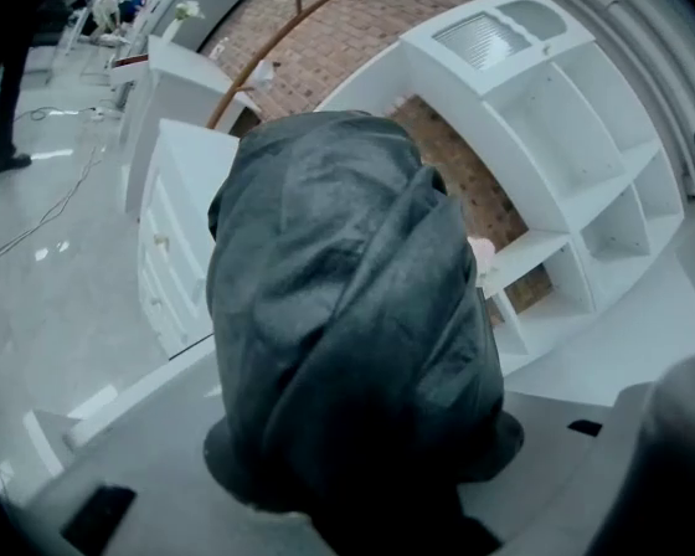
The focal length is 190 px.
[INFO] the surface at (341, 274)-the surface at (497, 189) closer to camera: surface at (341, 274)
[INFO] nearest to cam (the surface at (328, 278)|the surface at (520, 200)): surface at (328, 278)
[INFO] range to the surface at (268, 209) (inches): 2.7
